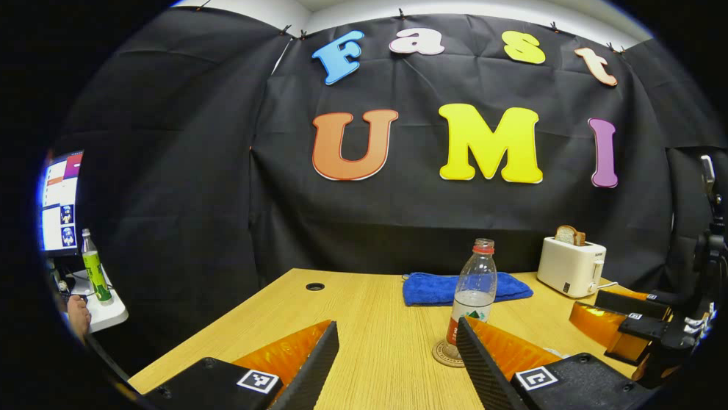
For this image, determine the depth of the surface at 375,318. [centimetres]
42.0 cm
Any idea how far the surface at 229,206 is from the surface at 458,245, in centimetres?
76.8 cm
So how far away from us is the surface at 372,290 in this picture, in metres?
0.575 m
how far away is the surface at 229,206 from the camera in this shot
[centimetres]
72.7 cm
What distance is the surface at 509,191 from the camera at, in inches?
24.1 in
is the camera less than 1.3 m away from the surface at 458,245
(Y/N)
Y
